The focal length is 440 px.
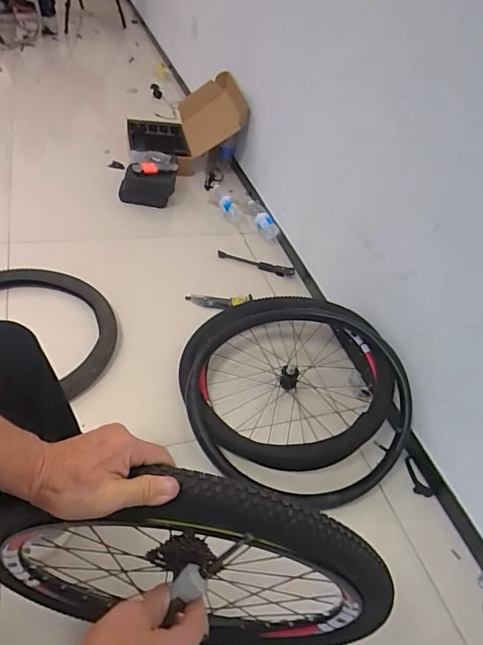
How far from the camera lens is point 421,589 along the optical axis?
0.863 m

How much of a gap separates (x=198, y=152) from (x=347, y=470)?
4.512 ft

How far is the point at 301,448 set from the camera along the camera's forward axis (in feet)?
3.124

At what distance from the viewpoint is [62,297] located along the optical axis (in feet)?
4.186

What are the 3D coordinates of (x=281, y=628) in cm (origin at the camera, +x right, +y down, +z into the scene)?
(5.9, 46.1, 67.8)

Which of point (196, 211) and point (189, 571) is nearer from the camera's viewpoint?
point (189, 571)

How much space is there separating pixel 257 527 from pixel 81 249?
1.233 m

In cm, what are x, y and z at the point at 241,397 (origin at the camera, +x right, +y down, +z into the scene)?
(-0.1, 18.5, 110.1)

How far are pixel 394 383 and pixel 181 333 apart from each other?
57.4 centimetres

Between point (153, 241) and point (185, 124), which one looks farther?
point (185, 124)

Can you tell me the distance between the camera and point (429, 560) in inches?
37.14

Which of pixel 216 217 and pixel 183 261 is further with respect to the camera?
pixel 216 217

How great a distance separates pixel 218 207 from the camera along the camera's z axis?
1693mm

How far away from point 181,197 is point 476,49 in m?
1.325

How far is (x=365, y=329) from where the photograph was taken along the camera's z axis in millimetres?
1100

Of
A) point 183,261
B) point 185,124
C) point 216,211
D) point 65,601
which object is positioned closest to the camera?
point 65,601

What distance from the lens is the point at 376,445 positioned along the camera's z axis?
3.361 feet

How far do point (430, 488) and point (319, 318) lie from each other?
1.516 feet

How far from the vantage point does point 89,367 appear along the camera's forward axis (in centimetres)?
106.7

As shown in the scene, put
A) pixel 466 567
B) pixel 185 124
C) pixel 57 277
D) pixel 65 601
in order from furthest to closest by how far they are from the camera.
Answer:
pixel 185 124 → pixel 57 277 → pixel 466 567 → pixel 65 601

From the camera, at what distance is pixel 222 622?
2.395 feet

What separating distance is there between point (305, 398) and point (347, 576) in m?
0.671

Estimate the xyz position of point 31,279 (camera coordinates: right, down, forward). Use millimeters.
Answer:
(-598, -124, 1236)
